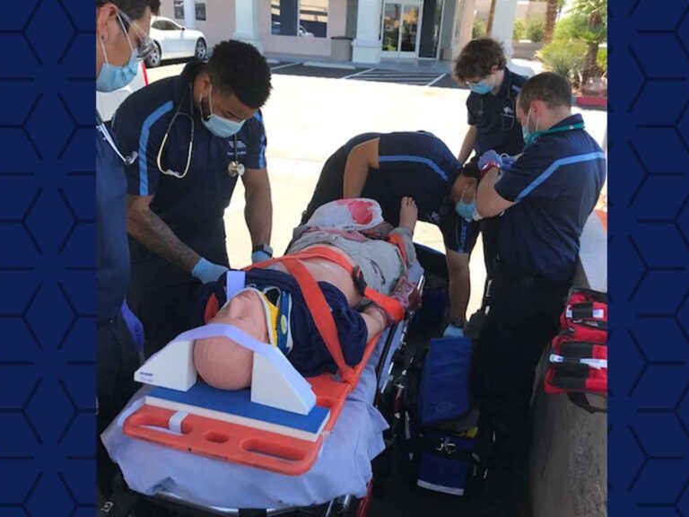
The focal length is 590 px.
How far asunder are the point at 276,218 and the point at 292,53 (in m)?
16.6

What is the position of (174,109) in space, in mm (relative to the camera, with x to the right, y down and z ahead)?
(-704, -615, 2456)

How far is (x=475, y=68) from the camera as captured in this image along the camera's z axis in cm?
355

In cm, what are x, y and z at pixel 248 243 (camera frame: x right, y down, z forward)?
(-82, -13, 509)

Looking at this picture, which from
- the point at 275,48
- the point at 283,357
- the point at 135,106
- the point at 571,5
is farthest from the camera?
the point at 275,48

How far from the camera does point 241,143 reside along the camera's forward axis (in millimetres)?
2762

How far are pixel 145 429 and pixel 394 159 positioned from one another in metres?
2.02

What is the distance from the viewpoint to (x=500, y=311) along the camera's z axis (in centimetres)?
268

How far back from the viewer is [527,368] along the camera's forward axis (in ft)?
8.77

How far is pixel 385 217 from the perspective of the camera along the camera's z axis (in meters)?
3.45

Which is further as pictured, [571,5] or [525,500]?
[571,5]

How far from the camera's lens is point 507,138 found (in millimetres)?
3786

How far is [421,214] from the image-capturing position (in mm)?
3421

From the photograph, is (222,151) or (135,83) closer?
(222,151)

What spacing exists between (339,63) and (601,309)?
18.7 metres

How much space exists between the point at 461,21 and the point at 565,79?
69.7 ft

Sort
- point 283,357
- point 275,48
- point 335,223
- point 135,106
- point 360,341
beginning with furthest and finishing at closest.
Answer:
point 275,48, point 335,223, point 135,106, point 360,341, point 283,357

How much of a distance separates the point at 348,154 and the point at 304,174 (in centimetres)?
368

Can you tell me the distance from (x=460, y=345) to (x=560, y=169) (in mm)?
981

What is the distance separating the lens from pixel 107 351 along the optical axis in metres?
1.87

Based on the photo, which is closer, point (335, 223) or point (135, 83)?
point (335, 223)

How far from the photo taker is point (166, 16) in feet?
70.4

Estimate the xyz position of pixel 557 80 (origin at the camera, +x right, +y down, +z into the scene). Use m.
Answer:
(0.89, -0.75, 2.47)
